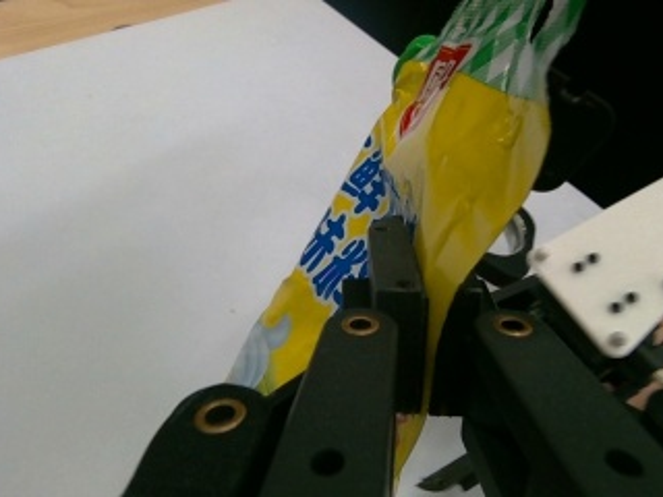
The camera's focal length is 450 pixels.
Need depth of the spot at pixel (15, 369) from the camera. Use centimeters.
22.5 cm
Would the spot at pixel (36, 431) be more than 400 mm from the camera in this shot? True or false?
False
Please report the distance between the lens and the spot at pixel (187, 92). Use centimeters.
38.1 cm
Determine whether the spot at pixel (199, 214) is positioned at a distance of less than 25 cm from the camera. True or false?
False
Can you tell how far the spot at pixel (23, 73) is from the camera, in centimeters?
33.3 cm
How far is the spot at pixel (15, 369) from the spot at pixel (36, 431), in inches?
1.3 in
